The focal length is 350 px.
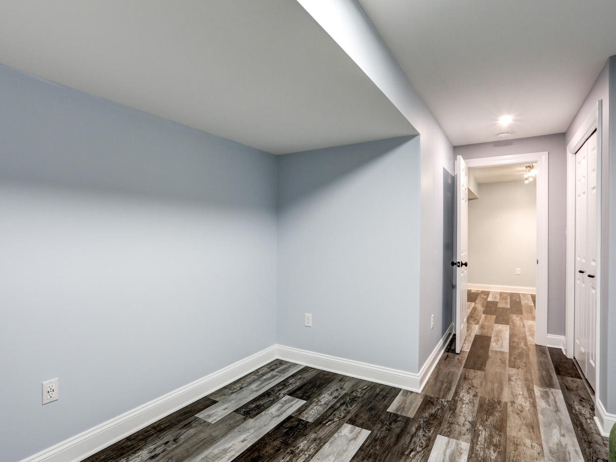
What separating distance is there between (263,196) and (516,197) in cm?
638

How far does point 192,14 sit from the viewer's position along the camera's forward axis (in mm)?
1221

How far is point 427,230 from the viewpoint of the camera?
3.01 meters

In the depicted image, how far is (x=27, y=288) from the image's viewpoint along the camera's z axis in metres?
1.69

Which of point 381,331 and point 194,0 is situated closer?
point 194,0

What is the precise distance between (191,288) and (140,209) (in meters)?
0.68

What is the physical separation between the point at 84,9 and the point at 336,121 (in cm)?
156

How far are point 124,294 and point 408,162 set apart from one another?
7.29 ft

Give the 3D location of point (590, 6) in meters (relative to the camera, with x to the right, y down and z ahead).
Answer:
(1.35, -1.07, 1.70)

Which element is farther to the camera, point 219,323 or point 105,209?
point 219,323

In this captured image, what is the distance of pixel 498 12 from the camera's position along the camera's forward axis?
1739 mm

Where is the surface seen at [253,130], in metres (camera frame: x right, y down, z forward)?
(-0.41, -0.75, 2.63)

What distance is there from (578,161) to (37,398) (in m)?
4.42

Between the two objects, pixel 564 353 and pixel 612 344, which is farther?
pixel 564 353

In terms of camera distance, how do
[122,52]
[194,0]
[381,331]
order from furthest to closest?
[381,331]
[122,52]
[194,0]

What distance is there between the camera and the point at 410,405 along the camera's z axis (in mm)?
2533

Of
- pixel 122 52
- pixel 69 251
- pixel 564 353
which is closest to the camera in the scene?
pixel 122 52

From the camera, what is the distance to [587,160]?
9.69 ft

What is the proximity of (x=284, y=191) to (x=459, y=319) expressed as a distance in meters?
2.21

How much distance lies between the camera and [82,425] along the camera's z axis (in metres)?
1.89

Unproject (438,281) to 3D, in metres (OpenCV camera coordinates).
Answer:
(1.29, 0.50, 3.51)

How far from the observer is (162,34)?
1346 millimetres

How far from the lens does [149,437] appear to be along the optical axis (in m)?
2.09
